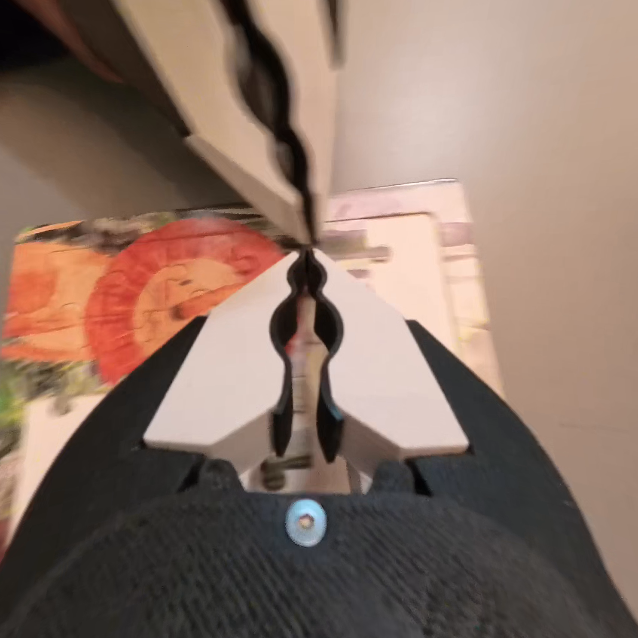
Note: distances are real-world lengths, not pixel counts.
<question>Work out how far the spot at (160, 94) is from the spot at (64, 240).</question>
<answer>105 mm</answer>
<question>The spot at (73, 352) and the spot at (57, 47): which one is nearer to the camera?</question>
<answer>the spot at (73, 352)</answer>
<question>Taking depth into account, what's the distance between the spot at (12, 100) and the spot at (416, 21)?</question>
<answer>227 mm</answer>
